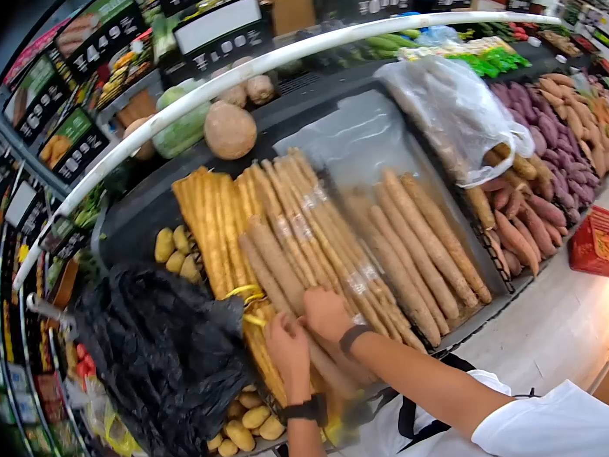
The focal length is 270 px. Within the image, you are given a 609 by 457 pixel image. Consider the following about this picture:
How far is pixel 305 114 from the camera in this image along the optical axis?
31.24 inches

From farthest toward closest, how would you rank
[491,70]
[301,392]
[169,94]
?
[169,94]
[491,70]
[301,392]

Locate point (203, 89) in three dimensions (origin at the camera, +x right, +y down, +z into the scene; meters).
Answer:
(-0.281, -0.352, 0.601)

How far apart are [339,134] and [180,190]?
1.626 feet

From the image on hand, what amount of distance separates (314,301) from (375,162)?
451mm

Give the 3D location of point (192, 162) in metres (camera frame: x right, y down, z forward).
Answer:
(-0.386, -0.216, 0.828)

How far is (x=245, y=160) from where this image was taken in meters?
0.777

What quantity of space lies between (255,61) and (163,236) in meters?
0.546

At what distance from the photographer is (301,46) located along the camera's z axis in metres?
0.595

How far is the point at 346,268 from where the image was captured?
0.590 meters

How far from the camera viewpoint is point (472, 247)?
0.683 m

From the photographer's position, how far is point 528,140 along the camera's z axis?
462mm

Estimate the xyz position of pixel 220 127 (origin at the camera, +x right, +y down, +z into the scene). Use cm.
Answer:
(-24.1, -27.0, 68.0)

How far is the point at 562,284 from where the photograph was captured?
138.0 centimetres

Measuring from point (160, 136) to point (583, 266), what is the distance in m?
2.999

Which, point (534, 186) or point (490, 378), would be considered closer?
point (490, 378)

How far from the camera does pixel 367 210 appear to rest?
0.727 meters

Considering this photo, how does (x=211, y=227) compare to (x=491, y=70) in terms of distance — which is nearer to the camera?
(x=211, y=227)

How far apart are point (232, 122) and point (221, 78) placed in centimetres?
12.9

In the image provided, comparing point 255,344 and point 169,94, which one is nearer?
point 255,344

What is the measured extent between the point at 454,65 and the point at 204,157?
2.711ft

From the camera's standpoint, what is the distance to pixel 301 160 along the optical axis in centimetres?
71.4

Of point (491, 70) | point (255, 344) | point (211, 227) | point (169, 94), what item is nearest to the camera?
point (255, 344)
